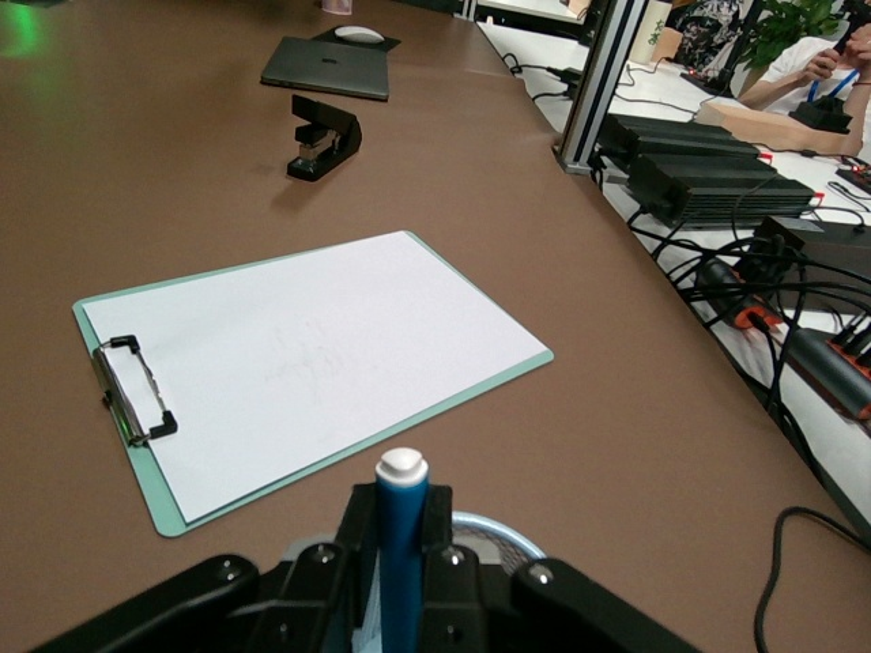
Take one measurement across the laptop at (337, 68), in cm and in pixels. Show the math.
Physical size ≈ 20.8 cm
Opposite edges: (270, 59), (386, 75)
Apparent size = √((386 - 270)² + (75 - 59)²) = 117 px
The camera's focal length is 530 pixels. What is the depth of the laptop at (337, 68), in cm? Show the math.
Distance = focal length · physical size / apparent size = 530 · 20.8 / 117 = 94.2 cm
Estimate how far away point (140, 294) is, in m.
0.41
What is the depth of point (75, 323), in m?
0.38
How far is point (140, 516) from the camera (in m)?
0.28
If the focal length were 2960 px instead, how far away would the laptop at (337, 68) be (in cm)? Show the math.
Distance = focal length · physical size / apparent size = 2960 · 20.8 / 117 = 526.2 cm
